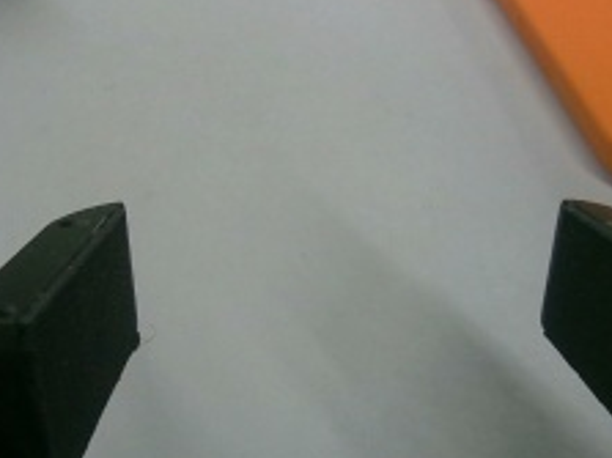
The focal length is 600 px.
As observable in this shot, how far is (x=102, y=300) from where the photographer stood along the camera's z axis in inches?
3.44

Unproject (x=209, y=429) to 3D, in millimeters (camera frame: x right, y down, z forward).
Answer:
(-23, 47, 138)

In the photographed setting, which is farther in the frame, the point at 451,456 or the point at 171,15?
the point at 171,15

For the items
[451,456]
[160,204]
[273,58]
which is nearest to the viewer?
[451,456]

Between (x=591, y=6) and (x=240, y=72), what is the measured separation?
0.108 meters

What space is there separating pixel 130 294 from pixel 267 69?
0.401 ft

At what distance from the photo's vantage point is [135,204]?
18.5 centimetres

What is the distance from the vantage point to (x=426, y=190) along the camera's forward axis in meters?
0.159

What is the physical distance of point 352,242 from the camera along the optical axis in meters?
0.156

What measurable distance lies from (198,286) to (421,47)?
0.327ft

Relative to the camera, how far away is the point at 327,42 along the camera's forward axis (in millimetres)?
200

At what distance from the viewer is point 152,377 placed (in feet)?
0.493

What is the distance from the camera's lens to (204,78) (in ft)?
0.682

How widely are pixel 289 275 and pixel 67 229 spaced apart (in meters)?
0.074

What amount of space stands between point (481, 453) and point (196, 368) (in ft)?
0.230

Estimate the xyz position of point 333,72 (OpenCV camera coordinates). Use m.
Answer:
(0.009, -0.050, 0.192)

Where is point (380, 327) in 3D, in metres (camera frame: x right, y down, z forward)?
(0.018, 0.023, 0.141)

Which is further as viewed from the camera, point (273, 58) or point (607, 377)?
point (273, 58)

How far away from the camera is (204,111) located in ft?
0.653

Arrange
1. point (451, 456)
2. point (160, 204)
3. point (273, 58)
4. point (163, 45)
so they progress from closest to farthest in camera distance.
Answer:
point (451, 456) < point (160, 204) < point (273, 58) < point (163, 45)

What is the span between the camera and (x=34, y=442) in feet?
0.228

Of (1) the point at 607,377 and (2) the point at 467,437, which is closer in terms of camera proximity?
(1) the point at 607,377
